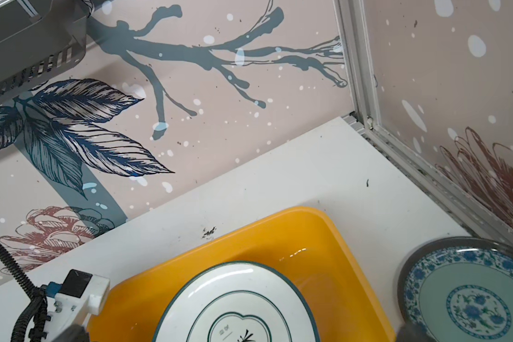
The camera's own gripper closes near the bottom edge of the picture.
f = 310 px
| the blue-green patterned plate at 491,313 lateral displacement relative to the gripper | 25.7cm to the right |
| the blue-green patterned plate at 491,313 depth along approach from the jaw tips | 16.1cm |
